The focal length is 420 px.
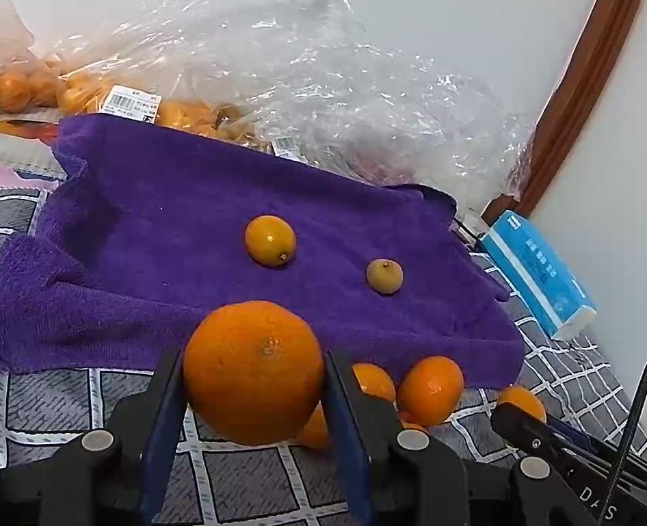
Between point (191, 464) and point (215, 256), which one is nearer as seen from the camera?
point (191, 464)

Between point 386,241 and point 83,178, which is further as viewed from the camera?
point 386,241

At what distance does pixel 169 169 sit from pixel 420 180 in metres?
0.285

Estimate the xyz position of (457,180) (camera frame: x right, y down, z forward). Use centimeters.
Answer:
(18.8, -11.0, 55.6)

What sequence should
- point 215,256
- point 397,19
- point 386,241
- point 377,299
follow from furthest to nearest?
point 397,19 > point 386,241 > point 377,299 > point 215,256

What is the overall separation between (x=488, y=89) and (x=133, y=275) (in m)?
0.342

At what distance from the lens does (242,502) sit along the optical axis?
0.487 ft

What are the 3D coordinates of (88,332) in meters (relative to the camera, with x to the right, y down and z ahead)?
(-0.093, 0.029, 0.149)

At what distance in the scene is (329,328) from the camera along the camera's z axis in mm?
207

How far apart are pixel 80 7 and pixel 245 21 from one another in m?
0.183

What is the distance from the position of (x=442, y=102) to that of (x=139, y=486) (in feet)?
1.186

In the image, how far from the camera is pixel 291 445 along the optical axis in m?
0.183

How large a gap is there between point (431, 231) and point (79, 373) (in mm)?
330

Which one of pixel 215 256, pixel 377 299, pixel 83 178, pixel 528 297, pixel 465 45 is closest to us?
pixel 83 178

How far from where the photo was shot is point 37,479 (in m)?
0.060

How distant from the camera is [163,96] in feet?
1.159

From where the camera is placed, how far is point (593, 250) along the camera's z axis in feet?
1.959

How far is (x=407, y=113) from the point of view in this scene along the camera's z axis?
0.407m

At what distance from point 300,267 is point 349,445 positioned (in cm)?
22.0

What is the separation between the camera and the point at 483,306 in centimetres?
33.4

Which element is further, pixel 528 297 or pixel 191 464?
pixel 528 297

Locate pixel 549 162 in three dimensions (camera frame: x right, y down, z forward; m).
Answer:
(0.414, -0.174, 0.667)

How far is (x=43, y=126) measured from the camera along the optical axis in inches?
11.63
